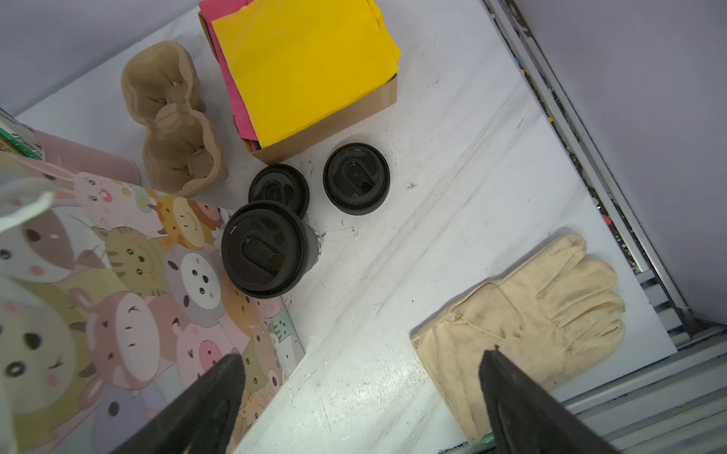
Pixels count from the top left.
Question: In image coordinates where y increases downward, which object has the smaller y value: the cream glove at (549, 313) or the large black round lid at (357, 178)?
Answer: the large black round lid

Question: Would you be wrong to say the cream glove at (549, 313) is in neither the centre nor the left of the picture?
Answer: no

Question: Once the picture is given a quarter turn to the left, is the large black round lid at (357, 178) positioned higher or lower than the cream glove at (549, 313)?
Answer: lower

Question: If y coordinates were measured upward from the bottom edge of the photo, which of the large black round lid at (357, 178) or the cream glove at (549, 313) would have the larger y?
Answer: the large black round lid

